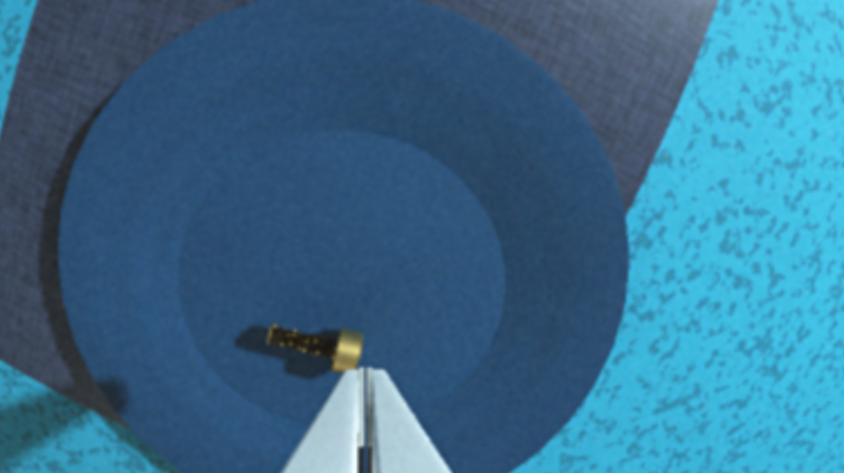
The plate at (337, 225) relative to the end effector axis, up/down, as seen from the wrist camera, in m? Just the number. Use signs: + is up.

+0.016

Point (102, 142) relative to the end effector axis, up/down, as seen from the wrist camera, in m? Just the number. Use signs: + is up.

+0.052

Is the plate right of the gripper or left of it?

left

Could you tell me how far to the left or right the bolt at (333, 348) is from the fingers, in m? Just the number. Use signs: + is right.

-0.012

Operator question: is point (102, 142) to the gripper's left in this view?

Yes

